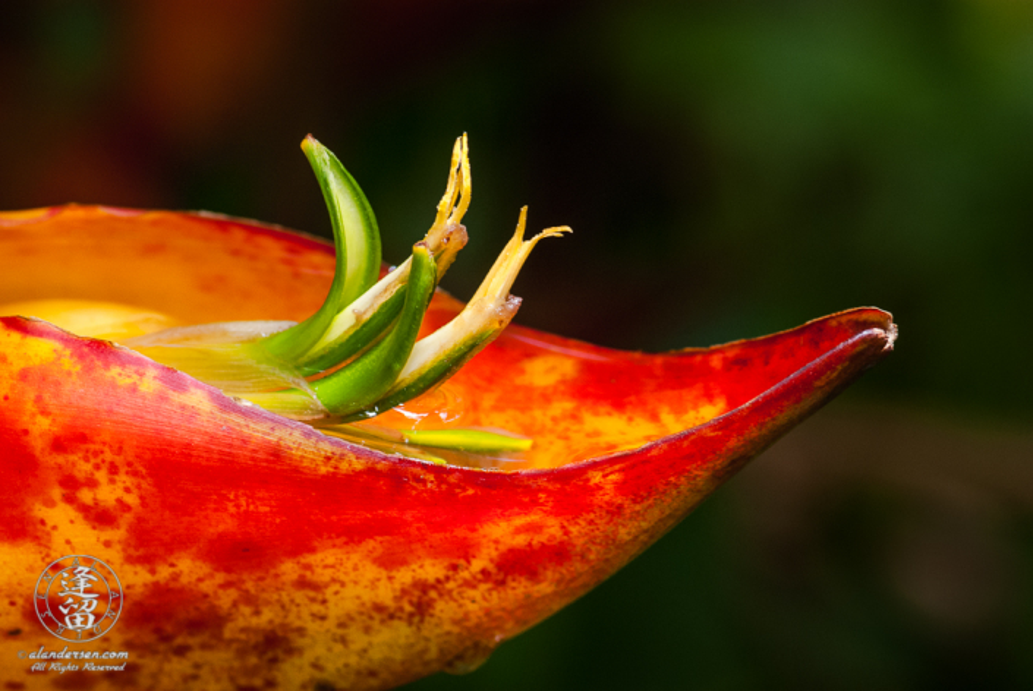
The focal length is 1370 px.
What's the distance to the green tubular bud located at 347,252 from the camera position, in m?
0.165 meters
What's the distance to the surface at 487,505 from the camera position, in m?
0.139 meters
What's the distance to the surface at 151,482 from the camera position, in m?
0.137 meters
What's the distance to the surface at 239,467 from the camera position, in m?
0.136 meters
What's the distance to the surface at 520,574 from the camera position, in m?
0.144 meters
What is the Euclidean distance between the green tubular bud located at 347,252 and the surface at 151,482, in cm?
4.1 centimeters
